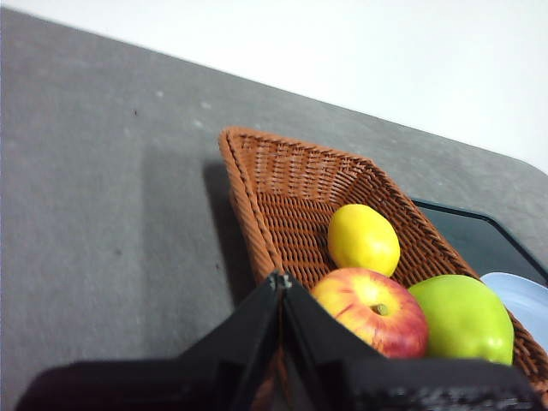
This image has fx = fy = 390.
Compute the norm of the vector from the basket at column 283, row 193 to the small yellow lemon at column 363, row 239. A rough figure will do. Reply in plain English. Straight-line distance, the basket at column 283, row 193 to the small yellow lemon at column 363, row 239: 132 mm.
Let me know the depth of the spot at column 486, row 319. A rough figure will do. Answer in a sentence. Measured from the camera, the spot at column 486, row 319 is 236 mm away.
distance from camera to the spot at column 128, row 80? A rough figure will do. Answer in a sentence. Looking through the camera, the spot at column 128, row 80 is about 534 mm away.
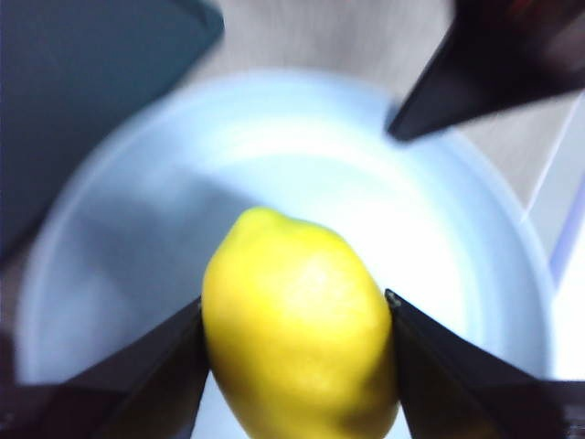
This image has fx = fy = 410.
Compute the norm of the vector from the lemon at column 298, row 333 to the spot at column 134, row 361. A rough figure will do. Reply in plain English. Straight-line distance, the lemon at column 298, row 333 to the spot at column 134, row 361: 36 mm.
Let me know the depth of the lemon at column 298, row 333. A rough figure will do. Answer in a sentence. Measured from the camera, the lemon at column 298, row 333 is 97 mm away.
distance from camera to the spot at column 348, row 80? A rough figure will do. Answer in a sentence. Looking through the camera, the spot at column 348, row 80 is about 315 mm away.
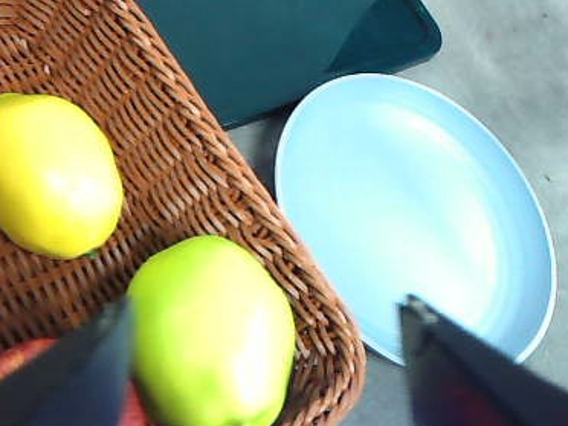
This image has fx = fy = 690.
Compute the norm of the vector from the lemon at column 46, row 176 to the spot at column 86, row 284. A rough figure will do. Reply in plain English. Straight-line distance, the lemon at column 46, row 176 to the spot at column 86, row 284: 65 mm.
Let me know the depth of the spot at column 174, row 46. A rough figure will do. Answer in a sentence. Measured from the camera, the spot at column 174, row 46 is 420 mm away.
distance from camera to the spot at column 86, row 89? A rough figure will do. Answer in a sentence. Looking through the camera, the spot at column 86, row 89 is about 359 mm away.
